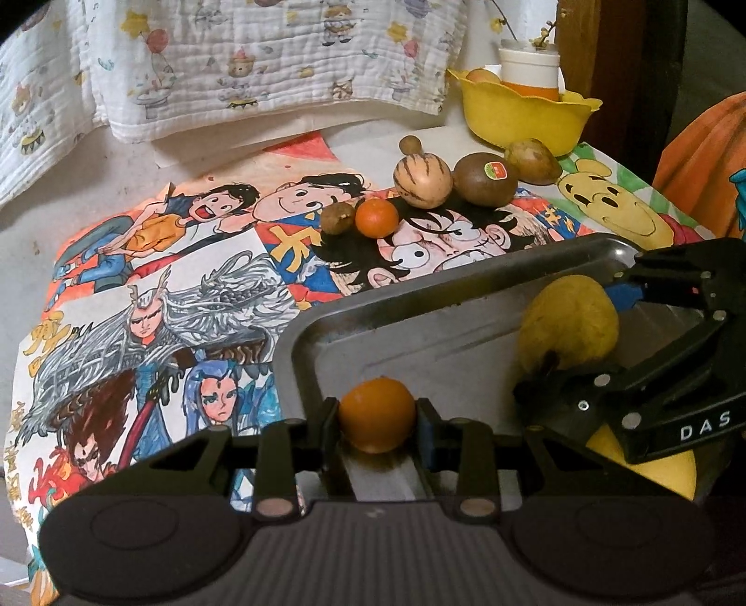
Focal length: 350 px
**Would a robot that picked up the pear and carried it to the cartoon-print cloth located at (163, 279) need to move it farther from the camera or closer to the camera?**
Farther.

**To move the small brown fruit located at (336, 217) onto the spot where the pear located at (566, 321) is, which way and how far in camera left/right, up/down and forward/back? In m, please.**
Right 0.121 m, then down 0.083 m, then back 0.120 m.

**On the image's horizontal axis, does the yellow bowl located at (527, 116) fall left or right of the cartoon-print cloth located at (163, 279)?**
Right.

